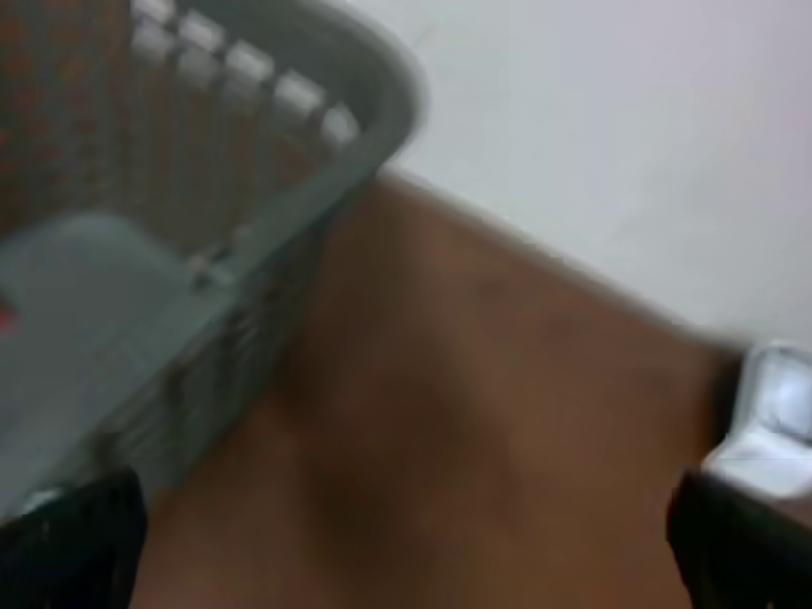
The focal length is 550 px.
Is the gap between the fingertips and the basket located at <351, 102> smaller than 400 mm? Yes.
